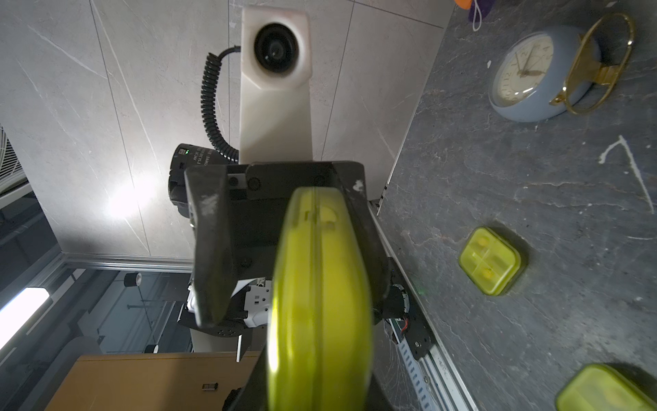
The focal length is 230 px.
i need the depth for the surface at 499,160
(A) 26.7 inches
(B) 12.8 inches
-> B
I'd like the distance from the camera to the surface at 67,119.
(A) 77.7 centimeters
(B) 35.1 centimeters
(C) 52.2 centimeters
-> C
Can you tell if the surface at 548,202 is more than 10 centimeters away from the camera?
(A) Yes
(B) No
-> A
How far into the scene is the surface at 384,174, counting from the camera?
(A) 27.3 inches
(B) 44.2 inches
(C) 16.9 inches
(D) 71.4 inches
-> A
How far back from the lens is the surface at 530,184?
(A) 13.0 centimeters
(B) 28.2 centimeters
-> B
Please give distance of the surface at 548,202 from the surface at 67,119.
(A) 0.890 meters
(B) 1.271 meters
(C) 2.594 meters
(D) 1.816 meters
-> A
